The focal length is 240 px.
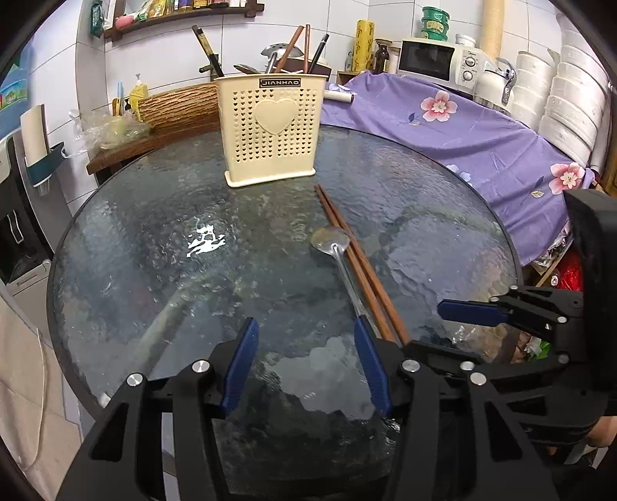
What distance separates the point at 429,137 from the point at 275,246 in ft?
2.641

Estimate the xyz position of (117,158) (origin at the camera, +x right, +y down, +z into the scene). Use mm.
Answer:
(-628, -337, 532)

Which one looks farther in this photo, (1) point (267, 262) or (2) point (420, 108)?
(2) point (420, 108)

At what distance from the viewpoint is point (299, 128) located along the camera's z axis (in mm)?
290

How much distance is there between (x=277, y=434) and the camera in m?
0.113

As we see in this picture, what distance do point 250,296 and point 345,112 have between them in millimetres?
872

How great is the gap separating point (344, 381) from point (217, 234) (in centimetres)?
19.0

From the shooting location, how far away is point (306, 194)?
307 mm

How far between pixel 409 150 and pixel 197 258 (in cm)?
56.0

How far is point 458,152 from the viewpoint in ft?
2.097

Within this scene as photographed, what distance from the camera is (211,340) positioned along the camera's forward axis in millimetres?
156

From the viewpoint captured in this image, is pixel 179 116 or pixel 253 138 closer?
pixel 253 138

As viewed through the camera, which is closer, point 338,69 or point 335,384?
point 335,384

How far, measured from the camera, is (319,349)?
158mm

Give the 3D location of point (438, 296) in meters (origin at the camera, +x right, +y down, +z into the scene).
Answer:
(0.122, 0.034, 0.196)

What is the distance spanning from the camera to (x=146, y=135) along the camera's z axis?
60.1 cm

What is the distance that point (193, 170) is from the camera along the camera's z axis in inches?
14.19

